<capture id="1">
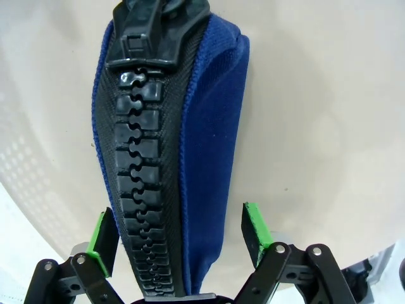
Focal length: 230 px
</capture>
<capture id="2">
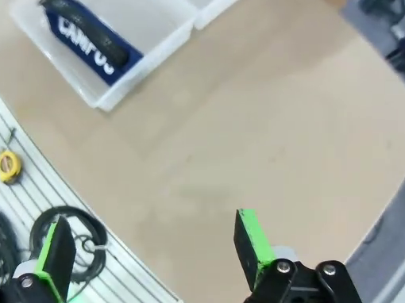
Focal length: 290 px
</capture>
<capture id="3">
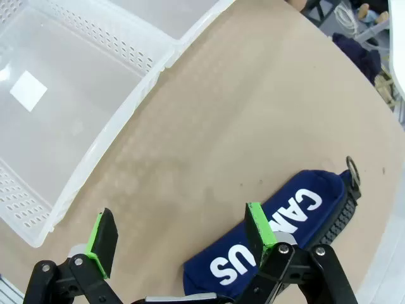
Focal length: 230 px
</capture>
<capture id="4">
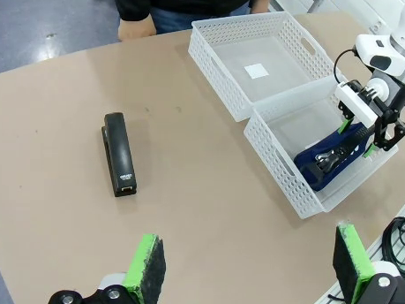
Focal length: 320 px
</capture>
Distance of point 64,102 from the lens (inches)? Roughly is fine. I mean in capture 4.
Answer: 19 in.
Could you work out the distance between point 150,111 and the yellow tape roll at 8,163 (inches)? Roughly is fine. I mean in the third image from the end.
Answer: 13 in.
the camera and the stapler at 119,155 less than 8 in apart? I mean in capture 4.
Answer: Nope.
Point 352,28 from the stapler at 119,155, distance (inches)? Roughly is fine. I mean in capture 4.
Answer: 37 in.
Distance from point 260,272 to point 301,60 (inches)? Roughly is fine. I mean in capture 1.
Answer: 5 in.
